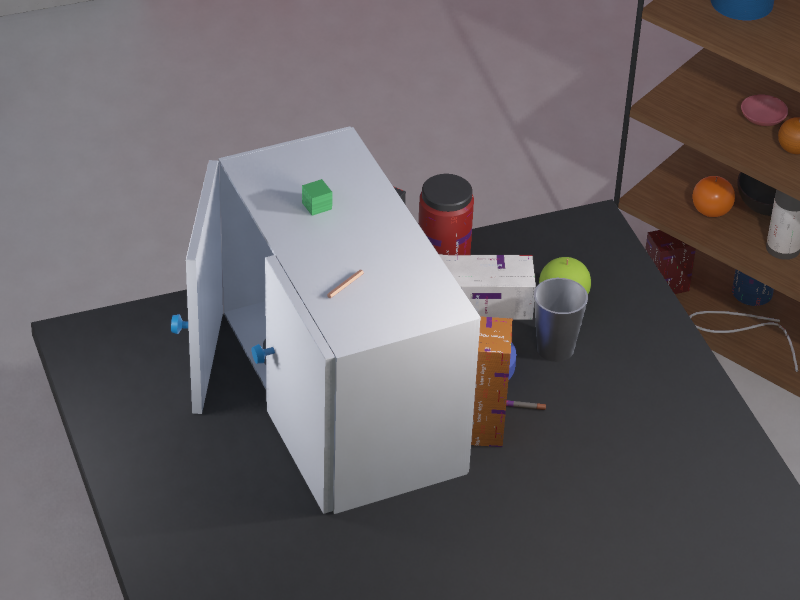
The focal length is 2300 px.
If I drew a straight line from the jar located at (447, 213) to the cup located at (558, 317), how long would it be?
26 cm.
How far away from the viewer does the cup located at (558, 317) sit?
333 cm.
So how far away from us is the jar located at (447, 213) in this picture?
346 cm.
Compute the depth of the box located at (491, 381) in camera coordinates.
319 cm.
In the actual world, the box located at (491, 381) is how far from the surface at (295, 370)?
28 cm.
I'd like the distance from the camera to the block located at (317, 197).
316 cm.
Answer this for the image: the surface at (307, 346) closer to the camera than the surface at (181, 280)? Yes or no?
Yes.
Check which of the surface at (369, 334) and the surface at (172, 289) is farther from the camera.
The surface at (172, 289).
